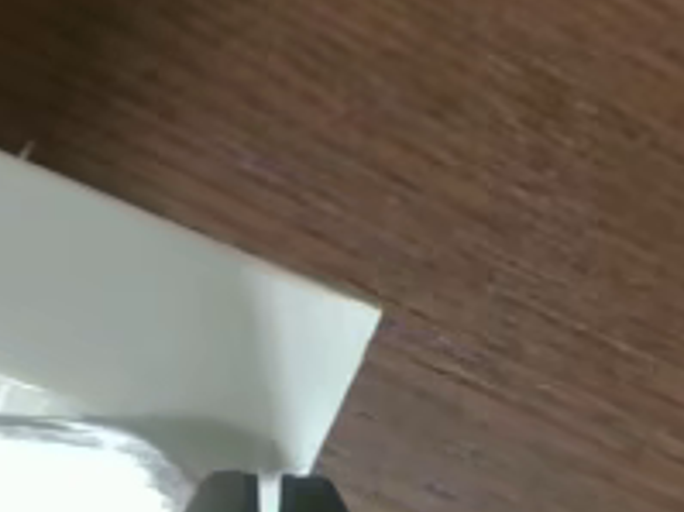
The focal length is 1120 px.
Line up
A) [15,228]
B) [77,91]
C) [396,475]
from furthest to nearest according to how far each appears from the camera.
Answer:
[396,475] > [77,91] > [15,228]

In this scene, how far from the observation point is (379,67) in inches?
6.11

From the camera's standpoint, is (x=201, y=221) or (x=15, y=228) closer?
(x=15, y=228)

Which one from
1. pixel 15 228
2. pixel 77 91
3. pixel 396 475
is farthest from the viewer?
pixel 396 475

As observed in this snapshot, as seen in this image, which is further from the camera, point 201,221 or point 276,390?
point 201,221

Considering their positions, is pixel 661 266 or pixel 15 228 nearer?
pixel 15 228

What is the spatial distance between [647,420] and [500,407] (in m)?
0.023

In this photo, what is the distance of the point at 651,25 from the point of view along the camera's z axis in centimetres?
16.3

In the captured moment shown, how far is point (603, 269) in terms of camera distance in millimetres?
169

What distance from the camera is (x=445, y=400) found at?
167 mm

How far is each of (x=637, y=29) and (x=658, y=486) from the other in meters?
0.069

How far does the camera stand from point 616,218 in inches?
6.59

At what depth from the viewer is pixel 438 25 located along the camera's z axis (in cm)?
15.6

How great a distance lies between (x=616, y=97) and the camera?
0.164 metres

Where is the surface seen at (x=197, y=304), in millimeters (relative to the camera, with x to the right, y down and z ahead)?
(-14, 5, 111)

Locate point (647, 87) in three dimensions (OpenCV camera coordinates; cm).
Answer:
(4.4, -2.5, 16.4)

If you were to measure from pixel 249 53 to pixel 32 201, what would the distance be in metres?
0.052

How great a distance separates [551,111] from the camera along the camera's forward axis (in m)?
0.162

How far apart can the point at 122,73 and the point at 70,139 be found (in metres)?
0.011

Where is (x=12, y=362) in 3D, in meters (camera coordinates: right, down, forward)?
(-0.033, 0.010, 0.110)

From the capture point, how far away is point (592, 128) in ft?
0.537
